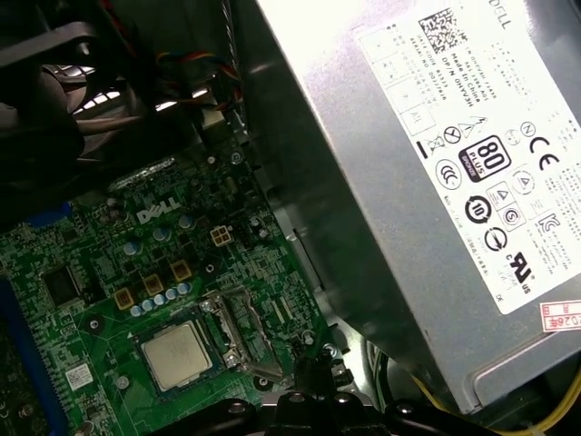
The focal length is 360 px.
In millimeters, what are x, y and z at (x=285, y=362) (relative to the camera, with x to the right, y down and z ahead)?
(-2, 85, 217)

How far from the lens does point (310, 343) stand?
21.5 cm

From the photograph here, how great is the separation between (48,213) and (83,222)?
1.9cm

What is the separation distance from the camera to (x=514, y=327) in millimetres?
85

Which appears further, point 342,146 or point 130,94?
point 130,94

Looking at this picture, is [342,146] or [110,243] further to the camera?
[110,243]

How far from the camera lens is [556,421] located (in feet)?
0.51

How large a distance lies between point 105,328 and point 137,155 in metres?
0.11

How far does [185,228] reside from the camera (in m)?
0.22

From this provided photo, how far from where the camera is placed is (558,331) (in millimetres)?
85

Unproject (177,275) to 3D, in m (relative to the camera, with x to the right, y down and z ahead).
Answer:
(-0.066, 0.031, 0.212)

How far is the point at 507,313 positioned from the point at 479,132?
4.5 cm

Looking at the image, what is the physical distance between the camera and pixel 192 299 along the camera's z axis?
0.22m

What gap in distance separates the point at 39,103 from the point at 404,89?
0.11 m

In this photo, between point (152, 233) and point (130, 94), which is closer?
point (130, 94)

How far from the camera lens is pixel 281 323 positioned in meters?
0.22

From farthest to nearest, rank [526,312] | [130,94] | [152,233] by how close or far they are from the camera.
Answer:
[152,233]
[130,94]
[526,312]

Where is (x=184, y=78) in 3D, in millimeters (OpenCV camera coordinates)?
(-53, -74, 183)

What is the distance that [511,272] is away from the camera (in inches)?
3.40

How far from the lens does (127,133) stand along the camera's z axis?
0.514 feet

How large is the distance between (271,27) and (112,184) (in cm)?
17.1

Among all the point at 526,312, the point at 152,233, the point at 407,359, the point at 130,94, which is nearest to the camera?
the point at 526,312

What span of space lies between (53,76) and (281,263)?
0.15 metres
